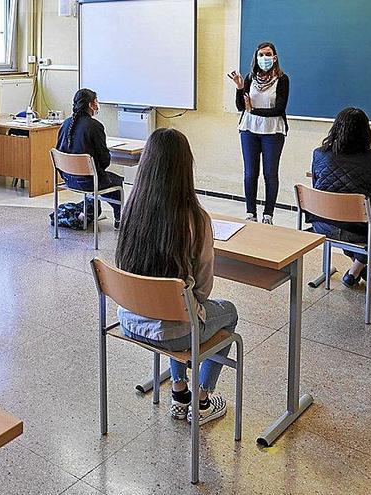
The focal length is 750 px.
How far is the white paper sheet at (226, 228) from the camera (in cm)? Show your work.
Opposite edges: (211, 222), (244, 226)
Physical size ≈ 13.8 cm
Apparent size = √((244 − 211)² + (226 − 222)²) = 33 px
Distance from the camera = focal length × physical size ÷ apparent size = 750 × 13.8 ÷ 33 = 313.6 cm
